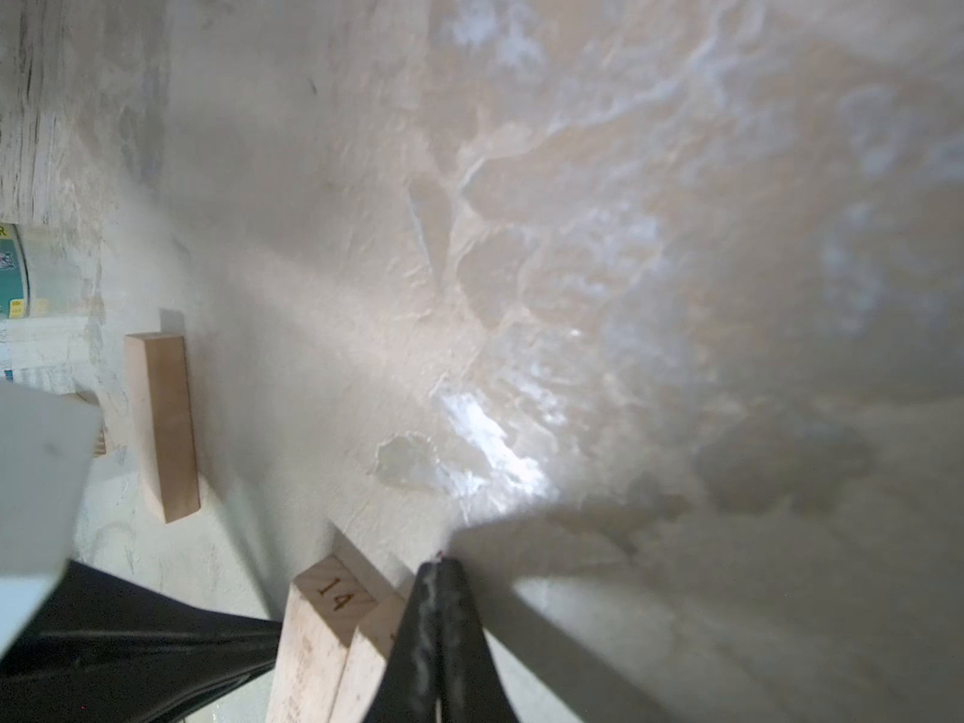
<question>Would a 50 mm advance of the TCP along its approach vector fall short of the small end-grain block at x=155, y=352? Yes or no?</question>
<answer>Yes.</answer>
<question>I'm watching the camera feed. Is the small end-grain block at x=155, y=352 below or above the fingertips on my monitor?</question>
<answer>Above.</answer>
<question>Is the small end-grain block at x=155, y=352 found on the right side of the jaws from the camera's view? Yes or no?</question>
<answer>No.</answer>
